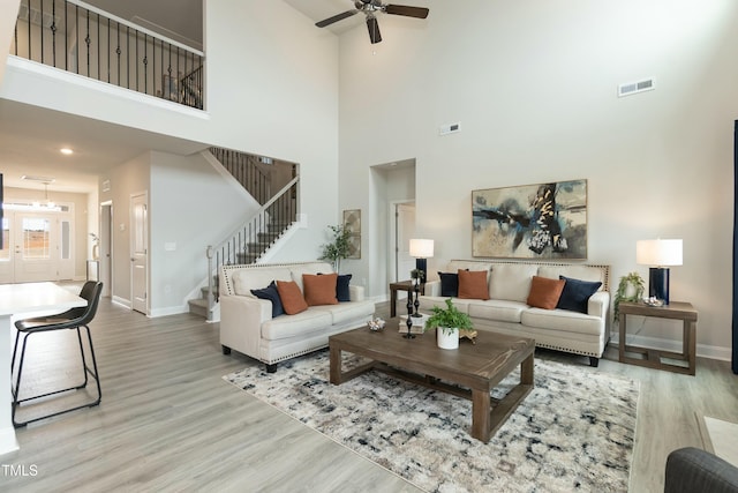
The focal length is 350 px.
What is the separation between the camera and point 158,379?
10.5 ft

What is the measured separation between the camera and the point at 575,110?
15.3 feet

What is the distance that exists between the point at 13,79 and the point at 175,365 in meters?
3.34

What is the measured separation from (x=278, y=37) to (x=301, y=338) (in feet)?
17.9

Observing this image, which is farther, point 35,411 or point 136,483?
point 35,411

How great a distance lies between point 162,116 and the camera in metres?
4.65

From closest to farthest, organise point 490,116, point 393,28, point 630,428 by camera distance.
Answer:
point 630,428
point 490,116
point 393,28

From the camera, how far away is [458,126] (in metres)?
5.72

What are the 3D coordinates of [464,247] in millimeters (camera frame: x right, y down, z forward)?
(1562, 19, 5719)

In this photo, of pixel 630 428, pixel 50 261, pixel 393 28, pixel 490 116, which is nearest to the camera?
pixel 630 428

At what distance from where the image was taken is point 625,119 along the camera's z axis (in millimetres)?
4305

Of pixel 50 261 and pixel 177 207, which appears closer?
pixel 177 207

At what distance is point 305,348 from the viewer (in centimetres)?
362

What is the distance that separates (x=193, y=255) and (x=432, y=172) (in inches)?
182

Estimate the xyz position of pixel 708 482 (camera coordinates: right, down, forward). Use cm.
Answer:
(98, 68, 101)

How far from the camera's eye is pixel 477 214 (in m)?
5.47

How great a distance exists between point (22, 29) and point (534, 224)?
9868 millimetres

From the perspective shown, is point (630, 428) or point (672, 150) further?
point (672, 150)

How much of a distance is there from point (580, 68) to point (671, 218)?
223 cm

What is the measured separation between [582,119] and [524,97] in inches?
34.9

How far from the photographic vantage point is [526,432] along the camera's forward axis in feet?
7.55

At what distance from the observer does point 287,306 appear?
3.69 metres

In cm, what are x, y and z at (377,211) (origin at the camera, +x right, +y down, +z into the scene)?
(18, -71, 717)
